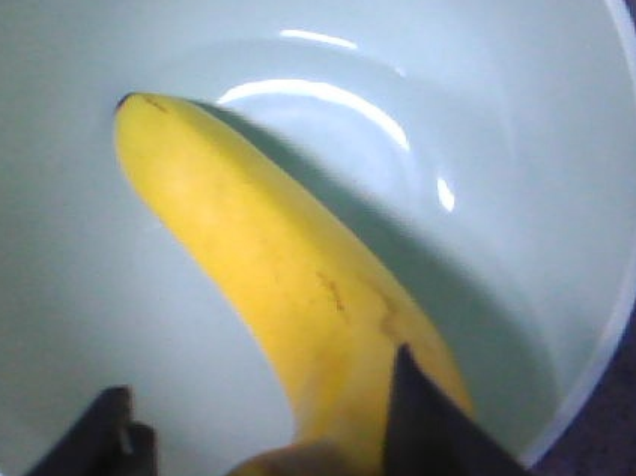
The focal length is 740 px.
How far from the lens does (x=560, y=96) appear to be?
0.200 metres

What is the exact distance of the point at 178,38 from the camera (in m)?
0.258

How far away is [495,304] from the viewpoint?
0.212 meters

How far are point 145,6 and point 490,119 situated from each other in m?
0.119

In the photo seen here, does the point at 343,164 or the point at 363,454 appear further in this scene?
the point at 343,164

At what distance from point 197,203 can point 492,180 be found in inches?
3.57

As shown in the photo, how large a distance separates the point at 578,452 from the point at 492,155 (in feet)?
0.336

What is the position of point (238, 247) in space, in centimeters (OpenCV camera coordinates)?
(-2.3, 0.3, 20.9)

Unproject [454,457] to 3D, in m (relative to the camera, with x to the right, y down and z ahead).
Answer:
(0.017, 0.028, 0.096)

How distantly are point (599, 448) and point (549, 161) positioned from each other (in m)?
0.105

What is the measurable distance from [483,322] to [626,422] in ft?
0.249

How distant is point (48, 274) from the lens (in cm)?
23.8

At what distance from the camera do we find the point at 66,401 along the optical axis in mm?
213

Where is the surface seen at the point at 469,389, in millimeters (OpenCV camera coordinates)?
(40, 40, 202)

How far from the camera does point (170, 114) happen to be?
24.5 centimetres

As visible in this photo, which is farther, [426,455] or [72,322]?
[72,322]

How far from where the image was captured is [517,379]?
18.5cm

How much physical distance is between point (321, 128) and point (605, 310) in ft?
0.421

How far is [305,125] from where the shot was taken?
10.47 inches

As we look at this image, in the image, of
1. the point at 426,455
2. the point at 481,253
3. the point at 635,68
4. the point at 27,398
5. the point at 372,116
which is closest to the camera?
the point at 426,455

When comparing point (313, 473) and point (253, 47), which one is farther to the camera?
point (253, 47)

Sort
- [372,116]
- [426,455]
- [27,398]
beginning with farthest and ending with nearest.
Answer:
[372,116]
[27,398]
[426,455]

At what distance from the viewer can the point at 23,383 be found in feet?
0.680
